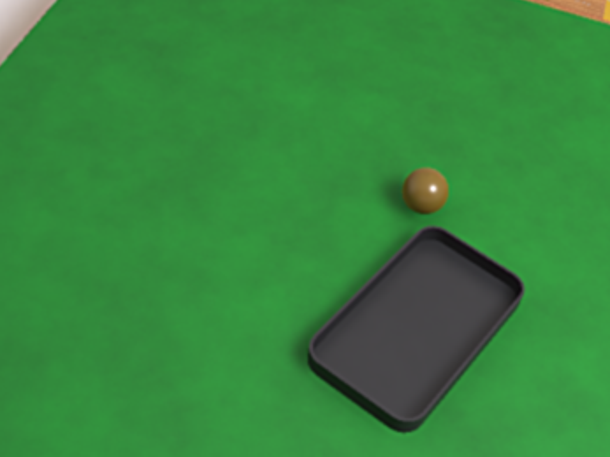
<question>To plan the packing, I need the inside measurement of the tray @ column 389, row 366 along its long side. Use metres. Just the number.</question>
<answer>0.169</answer>
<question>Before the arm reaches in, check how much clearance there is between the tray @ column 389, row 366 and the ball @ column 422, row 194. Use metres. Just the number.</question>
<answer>0.017</answer>
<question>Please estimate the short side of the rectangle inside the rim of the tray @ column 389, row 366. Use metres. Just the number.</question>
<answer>0.097</answer>
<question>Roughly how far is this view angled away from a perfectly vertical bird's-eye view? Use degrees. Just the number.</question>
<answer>41</answer>
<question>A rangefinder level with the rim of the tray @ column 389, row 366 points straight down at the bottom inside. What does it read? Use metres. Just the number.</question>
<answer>0.015</answer>
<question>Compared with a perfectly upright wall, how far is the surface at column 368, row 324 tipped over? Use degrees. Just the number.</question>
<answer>90</answer>
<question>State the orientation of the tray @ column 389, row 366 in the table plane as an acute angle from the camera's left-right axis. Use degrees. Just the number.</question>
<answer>51</answer>
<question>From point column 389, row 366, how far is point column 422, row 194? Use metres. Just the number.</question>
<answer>0.158</answer>
